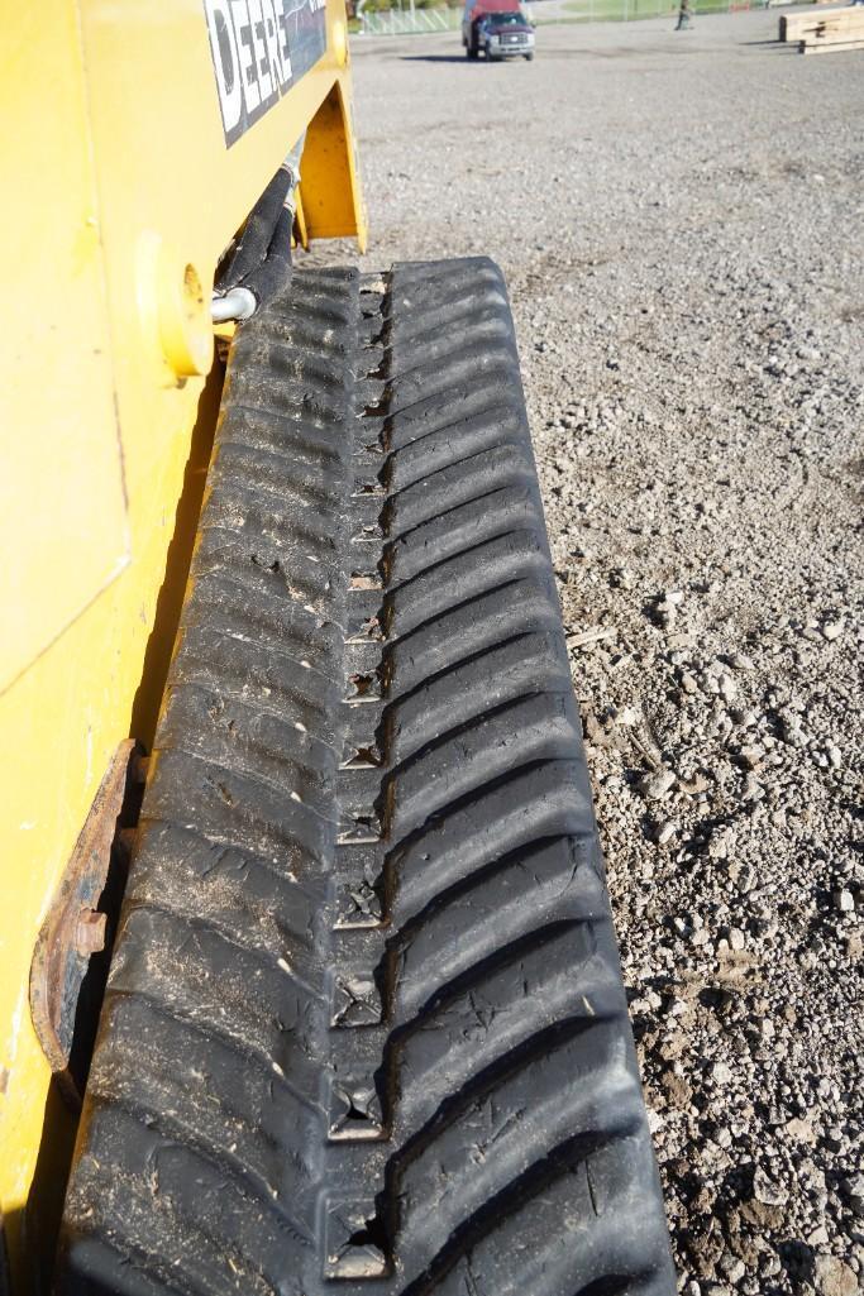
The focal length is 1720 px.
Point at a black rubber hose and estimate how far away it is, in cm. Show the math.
Location: (263, 244)
Edge pixels: (249, 290), (287, 168)
Size in the image = √((287 - 249)² + (290 - 168)²) = 128 px
Actual size ≈ 18.0 cm
Distance from the camera = focal length × actual size / size in the image = 1720 × 18.0 / 128 = 241.9 cm
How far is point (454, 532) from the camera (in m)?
2.33
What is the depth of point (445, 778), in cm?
207.6
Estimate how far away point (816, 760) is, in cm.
305.8
